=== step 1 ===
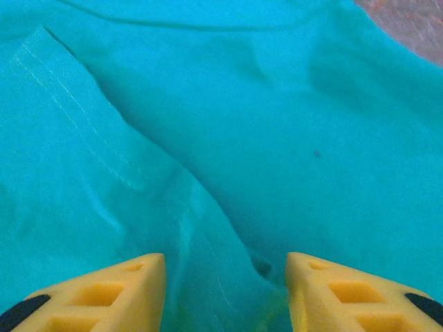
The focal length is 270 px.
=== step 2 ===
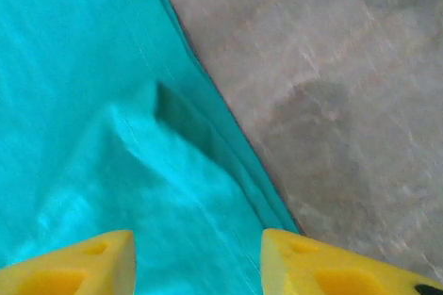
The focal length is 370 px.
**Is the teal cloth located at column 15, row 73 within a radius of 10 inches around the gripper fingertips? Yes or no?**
yes

